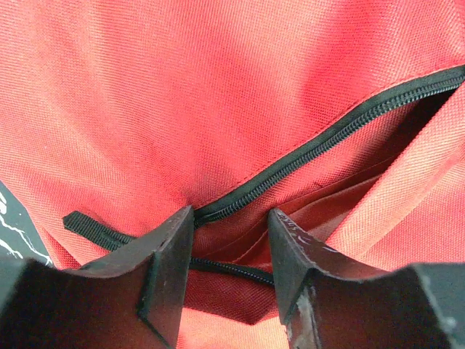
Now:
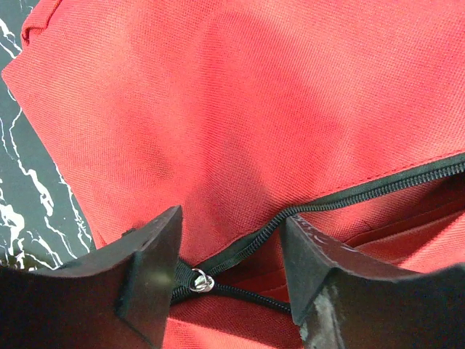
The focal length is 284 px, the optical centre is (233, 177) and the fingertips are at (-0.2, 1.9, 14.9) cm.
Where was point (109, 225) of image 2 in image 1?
[47, 211]
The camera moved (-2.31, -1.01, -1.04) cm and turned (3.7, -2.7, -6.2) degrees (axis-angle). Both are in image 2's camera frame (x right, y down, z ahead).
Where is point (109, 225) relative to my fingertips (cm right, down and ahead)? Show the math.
In image 1: (47, 211)
Lens distortion: small
With the camera's turn undone = (47, 211) rotated by (-3.7, 2.7, 6.2) degrees = (61, 209)
Parallax in x = 61 - 109 = -48 px
Pixels from centre = 61 - 233 = -172 px
Depth = (focal length * move right - pixels from centre * move ahead) / parallax = (284 * (-2.31) - (-172) * (-1.04)) / (-48) = (-656.04 - 178.88) / (-48) = -834.92 / (-48) = 17.4 cm
Right of the camera = (x - centre x) * depth / focal length = (109 - 233) * 17.4 / 284 = -7.6 cm
Down from the camera = (y - centre y) * depth / focal length = (225 - 177) * 17.4 / 284 = 2.9 cm
Offset = (right, down, depth) - fingertips = (-7.6, 2.9, 17.4) - (-0.2, 1.9, 14.9) = (-7.4, 1.0, 2.5) cm
Between the fingers? no
